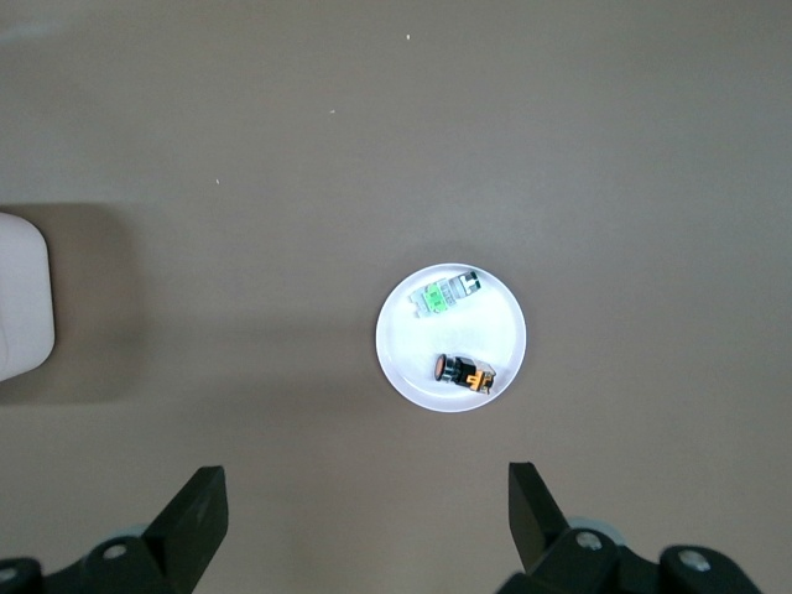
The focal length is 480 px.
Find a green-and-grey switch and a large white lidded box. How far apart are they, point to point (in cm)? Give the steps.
Green-and-grey switch: at (444, 296), depth ≈ 57.3 cm
Large white lidded box: at (22, 311), depth ≈ 54.3 cm
Gap in the image plane ≈ 48.6 cm
Depth gap = 57.3 - 54.3 = 3.0 cm
Distance = sqrt(gap in the image plane^2 + depth gap^2) = sqrt(48.6^2 + 3.0^2) = 48.7 cm
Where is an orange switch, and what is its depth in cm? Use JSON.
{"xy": [467, 373], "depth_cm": 57.3}
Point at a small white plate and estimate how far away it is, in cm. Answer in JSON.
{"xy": [495, 335], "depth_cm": 60.1}
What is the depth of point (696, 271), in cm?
59.4
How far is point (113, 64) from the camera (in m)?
0.587
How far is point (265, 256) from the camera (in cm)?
60.2
